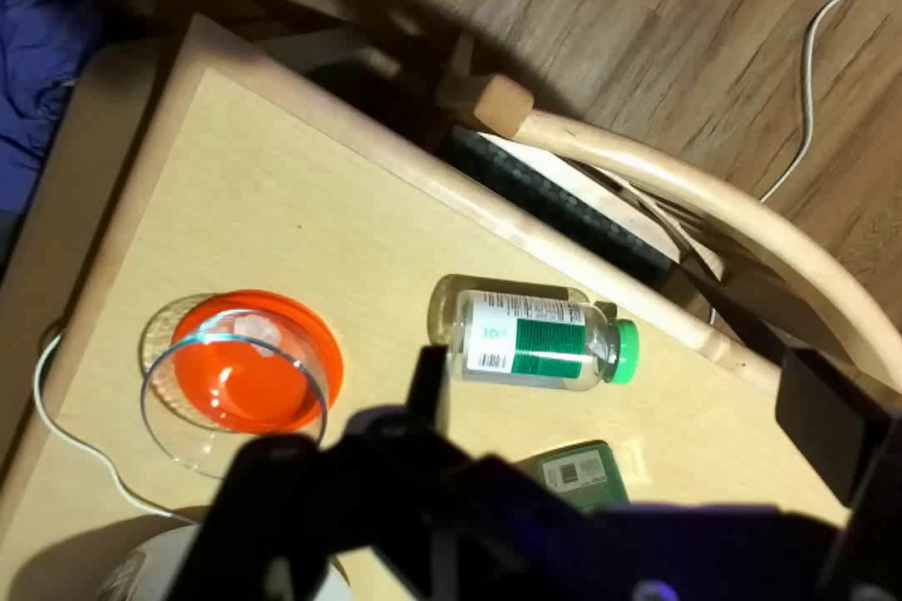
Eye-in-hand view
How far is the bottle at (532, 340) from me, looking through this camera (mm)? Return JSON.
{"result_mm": 505}

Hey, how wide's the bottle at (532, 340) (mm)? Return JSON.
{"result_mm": 75}

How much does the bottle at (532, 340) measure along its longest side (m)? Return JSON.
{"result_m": 0.161}

